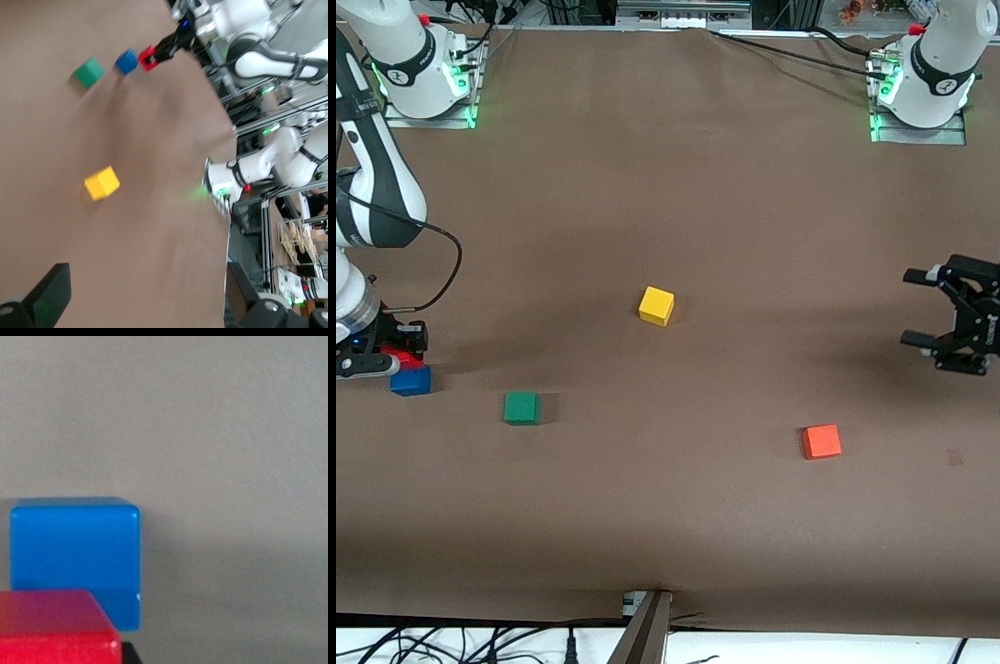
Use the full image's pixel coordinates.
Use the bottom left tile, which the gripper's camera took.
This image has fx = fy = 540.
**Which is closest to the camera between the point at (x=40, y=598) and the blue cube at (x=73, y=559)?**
Should be the point at (x=40, y=598).

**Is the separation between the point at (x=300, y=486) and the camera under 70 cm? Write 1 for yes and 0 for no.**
1

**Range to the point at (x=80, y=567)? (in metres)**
Around 0.209 m.

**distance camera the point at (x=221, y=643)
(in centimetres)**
It's roughly 27.1 cm from the lens.

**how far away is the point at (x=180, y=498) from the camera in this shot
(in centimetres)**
That's 26.0 cm.

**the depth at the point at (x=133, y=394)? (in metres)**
That's 0.251 m.

